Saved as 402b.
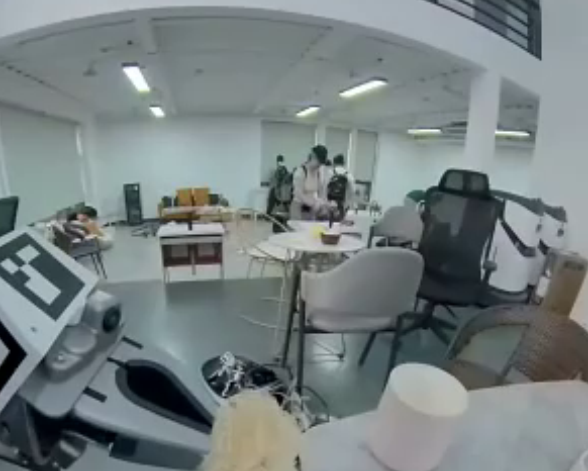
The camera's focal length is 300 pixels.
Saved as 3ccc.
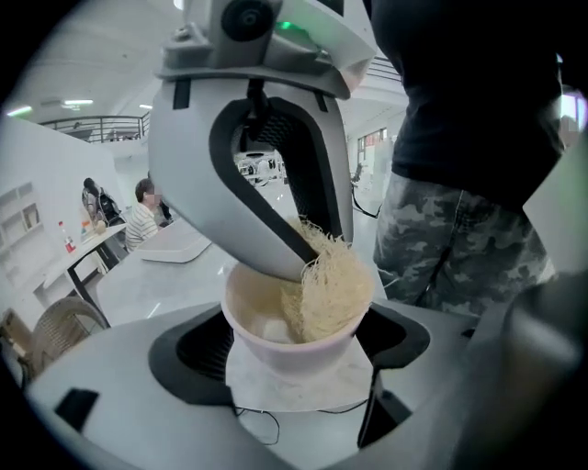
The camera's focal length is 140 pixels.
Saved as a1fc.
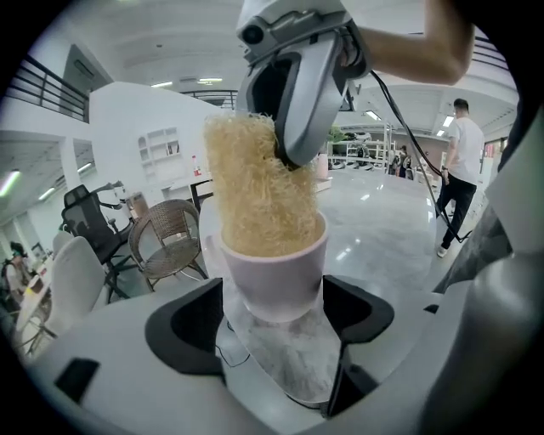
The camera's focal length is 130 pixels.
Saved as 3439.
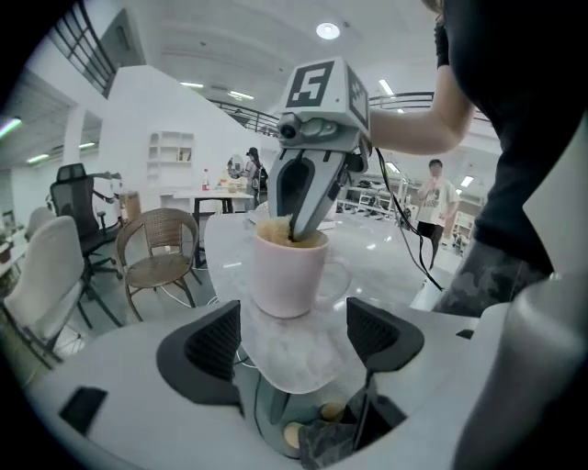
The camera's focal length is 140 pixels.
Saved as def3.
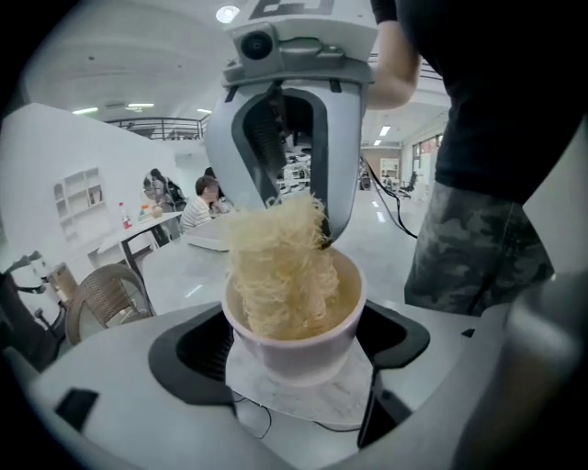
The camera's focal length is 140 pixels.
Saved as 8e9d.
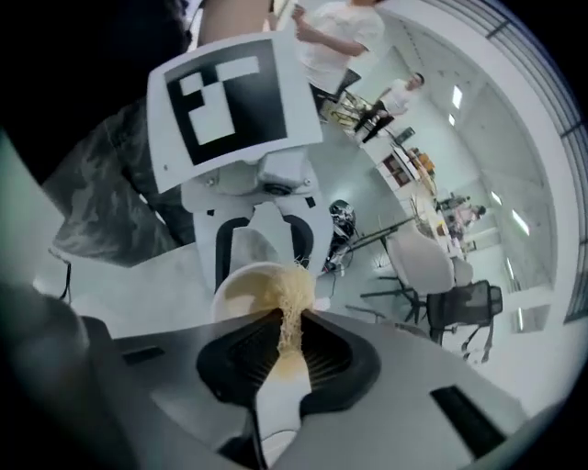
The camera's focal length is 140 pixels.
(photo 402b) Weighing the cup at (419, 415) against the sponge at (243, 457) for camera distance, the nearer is the sponge.
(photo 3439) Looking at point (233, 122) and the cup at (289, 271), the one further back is point (233, 122).
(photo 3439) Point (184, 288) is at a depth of 61 centimeters.
